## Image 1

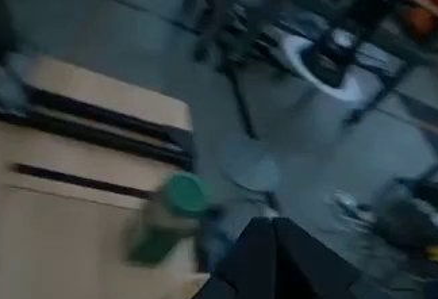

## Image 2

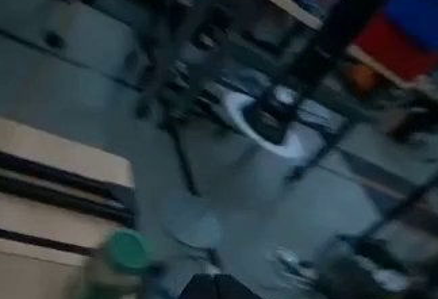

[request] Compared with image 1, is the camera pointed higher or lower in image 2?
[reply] higher
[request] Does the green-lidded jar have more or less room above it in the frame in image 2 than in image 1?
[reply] more
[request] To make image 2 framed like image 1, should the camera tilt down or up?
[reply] down
